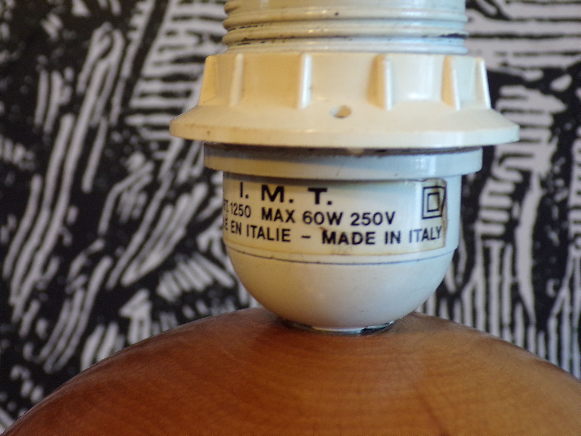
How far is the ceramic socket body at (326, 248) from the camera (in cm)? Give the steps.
Edge pixels: (205, 158), (481, 158)
Actual size ≈ 4.6 cm
Apparent size = 481 − 205 = 276 px
Focal length ≈ 820 px
Distance from the camera = focal length × actual size ÷ apparent size = 820 × 4.6 ÷ 276 = 13.7 cm
